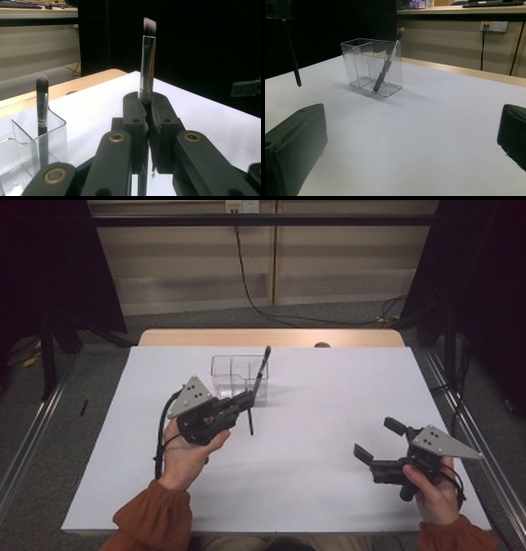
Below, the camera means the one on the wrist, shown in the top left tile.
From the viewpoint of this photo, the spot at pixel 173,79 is 117.4 centimetres away.
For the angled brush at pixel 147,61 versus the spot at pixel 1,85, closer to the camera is the angled brush at pixel 147,61.
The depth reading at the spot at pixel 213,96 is 103.6 centimetres.
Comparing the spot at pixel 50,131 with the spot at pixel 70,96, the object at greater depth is the spot at pixel 70,96.
